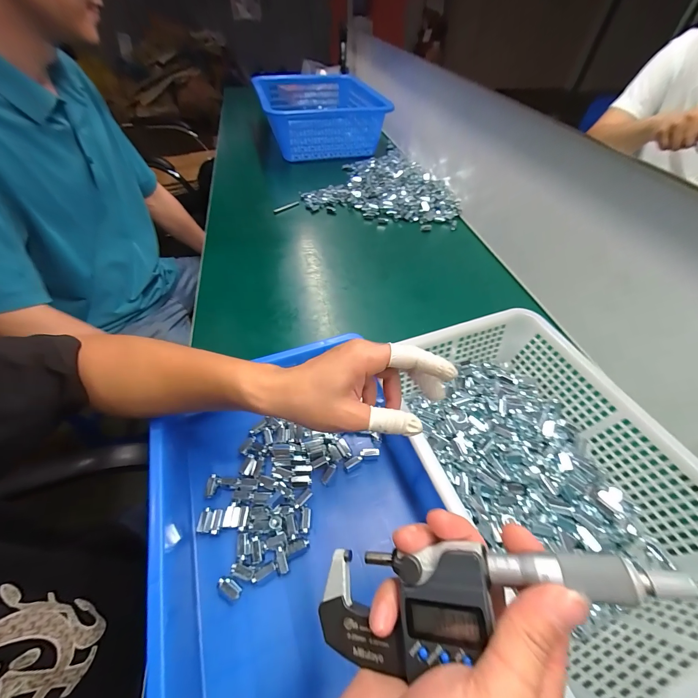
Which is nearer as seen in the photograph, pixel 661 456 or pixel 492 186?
pixel 661 456

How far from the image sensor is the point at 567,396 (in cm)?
35.8

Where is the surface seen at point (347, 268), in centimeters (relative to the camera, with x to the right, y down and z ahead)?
(-0.2, -15.5, 57.9)

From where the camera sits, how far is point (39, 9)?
39.1 cm

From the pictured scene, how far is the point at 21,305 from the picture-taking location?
417 mm

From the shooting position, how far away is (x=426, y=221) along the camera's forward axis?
681 mm

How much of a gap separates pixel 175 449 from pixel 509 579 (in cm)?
33.5

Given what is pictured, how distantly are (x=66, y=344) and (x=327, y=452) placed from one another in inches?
10.47

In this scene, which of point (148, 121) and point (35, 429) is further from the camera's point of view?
point (148, 121)

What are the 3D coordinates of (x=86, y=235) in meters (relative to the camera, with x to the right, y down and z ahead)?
(-0.478, -0.208, 0.551)

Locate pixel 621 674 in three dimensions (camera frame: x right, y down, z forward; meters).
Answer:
(0.190, 0.226, 0.210)

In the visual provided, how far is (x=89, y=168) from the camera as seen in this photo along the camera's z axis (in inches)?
21.31

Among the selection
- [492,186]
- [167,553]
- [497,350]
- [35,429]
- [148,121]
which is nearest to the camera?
[35,429]

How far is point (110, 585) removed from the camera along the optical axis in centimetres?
31.3

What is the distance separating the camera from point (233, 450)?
344 mm

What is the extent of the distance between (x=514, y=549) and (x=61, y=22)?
75.8 cm

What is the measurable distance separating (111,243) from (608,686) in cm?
89.5

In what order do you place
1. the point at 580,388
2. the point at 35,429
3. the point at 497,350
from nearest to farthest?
the point at 35,429 → the point at 580,388 → the point at 497,350

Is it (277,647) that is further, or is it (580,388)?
(580,388)

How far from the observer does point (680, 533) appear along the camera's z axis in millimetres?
283

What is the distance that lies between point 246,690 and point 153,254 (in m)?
0.82

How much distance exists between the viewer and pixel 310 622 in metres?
0.26

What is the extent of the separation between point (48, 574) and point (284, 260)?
1.660ft
